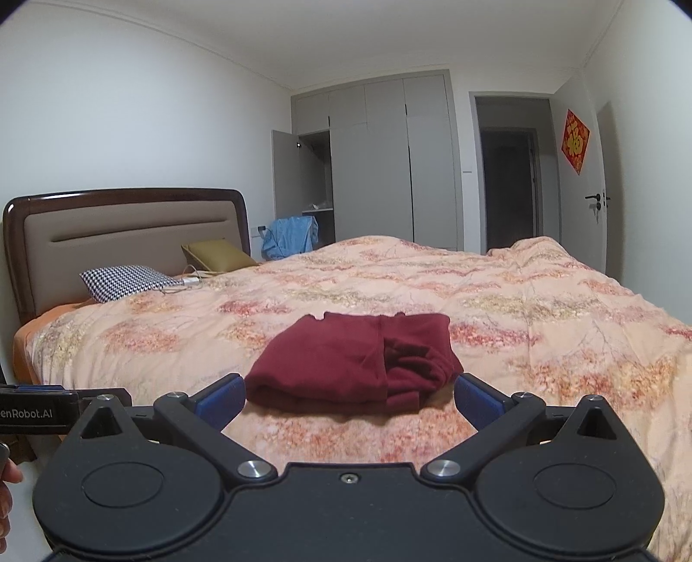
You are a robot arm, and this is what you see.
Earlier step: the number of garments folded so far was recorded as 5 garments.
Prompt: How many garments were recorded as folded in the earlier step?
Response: The earlier step recorded 5 garments as folded.

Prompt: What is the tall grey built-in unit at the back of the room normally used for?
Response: Storing clothes and belongings

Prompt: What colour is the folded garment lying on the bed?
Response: The folded garment is dark red.

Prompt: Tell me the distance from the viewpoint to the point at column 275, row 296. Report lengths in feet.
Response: 3.0 ft

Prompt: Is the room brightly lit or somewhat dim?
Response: Somewhat dim indoor lighting

